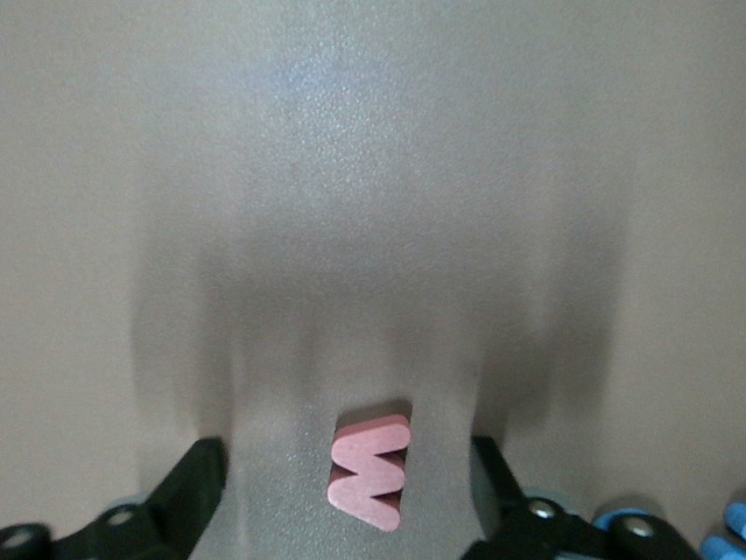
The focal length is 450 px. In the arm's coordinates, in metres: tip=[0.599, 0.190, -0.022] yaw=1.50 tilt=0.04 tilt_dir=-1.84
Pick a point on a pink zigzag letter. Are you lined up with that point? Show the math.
Pink zigzag letter: at (358, 443)
Spot straight below the gripper: (345, 446)
Error right in the image ≈ 0.006 m
Error up in the image ≈ 0.011 m
Image right, in the arm's axes = (cos(yaw), sin(yaw)) = (cos(1.50), sin(1.50)) = (0.071, 0.997)
Image up, in the arm's axes = (-sin(yaw), cos(yaw)) = (-0.997, 0.071)
Move = error right × image right + error up × image up = 0.006 × (0.071, 0.997) + 0.011 × (-0.997, 0.071) = (-0.011, 0.007) m
Target = tip + move = (0.599, 0.190) + (-0.011, 0.007) = (0.588, 0.197) m
Length of the move = √((-0.011)² + 0.007²) = 0.013 m
Lined up (within 0.02 m)? 0.013 < 0.02, so yes
